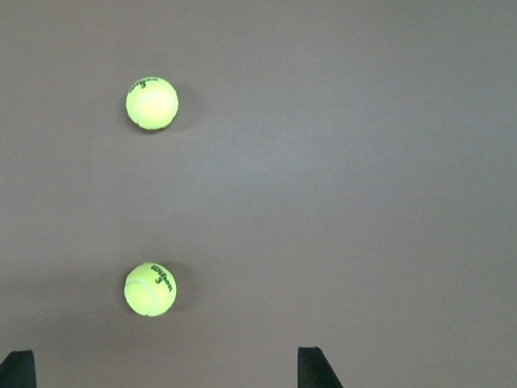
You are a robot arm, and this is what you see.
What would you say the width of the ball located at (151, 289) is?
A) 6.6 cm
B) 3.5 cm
A
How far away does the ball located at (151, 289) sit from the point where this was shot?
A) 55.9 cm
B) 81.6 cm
A
